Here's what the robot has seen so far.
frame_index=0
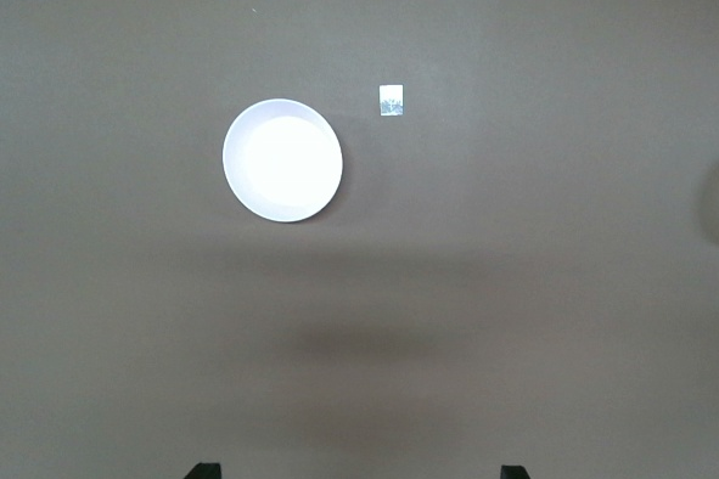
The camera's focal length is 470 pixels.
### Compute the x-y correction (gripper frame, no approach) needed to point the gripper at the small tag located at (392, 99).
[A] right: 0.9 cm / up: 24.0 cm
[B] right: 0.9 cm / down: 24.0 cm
[A]

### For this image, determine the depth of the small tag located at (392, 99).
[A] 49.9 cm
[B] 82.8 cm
[A]

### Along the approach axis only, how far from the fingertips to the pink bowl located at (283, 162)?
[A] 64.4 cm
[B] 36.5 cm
[B]

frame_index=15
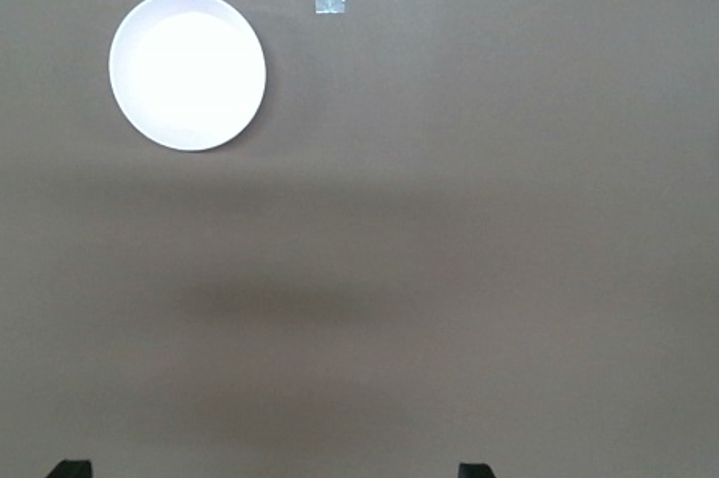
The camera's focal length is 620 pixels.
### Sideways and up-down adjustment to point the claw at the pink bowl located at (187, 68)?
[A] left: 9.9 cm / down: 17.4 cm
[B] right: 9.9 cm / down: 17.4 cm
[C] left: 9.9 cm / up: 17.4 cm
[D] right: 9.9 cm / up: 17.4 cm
[C]

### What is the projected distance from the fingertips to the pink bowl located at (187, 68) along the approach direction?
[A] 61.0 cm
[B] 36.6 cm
[B]

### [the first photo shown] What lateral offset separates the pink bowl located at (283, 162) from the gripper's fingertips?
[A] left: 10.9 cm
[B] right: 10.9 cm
[A]

